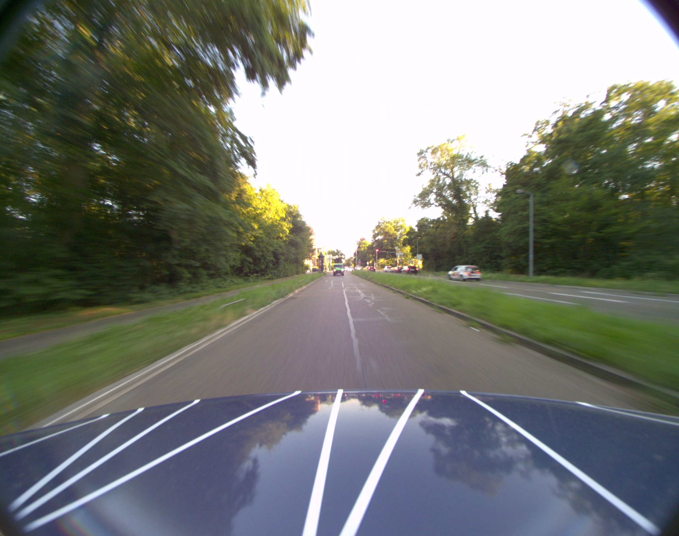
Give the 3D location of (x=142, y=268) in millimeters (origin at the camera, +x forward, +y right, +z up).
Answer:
(12700, -10558, 123)

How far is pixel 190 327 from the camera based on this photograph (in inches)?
246

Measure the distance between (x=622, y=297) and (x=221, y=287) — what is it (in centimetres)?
2269

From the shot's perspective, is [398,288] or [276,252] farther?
[276,252]

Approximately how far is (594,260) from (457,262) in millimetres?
20581

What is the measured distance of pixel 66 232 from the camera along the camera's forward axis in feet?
28.6

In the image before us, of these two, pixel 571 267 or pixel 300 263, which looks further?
pixel 300 263

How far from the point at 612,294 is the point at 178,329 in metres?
19.0

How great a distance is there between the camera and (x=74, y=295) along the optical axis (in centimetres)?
776

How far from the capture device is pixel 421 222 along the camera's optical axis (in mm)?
51689

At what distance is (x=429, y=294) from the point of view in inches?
396

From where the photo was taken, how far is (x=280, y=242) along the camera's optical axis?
30741mm

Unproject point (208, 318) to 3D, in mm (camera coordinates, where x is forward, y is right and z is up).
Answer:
(7244, -4027, -1442)

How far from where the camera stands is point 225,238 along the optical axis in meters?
8.02

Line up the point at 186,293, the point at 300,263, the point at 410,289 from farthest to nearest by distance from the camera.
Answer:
the point at 300,263 → the point at 186,293 → the point at 410,289

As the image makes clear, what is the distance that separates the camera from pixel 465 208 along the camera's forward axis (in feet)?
120

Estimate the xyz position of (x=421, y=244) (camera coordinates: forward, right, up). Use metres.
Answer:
(50.45, 17.02, 5.48)

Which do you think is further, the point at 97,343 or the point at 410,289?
the point at 410,289

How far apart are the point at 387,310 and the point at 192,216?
7.15 meters

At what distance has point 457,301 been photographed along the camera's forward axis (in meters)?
9.03

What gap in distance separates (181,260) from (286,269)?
2186 centimetres

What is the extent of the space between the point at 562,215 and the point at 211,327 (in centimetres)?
2593

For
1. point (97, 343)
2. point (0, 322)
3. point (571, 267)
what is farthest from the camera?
point (571, 267)
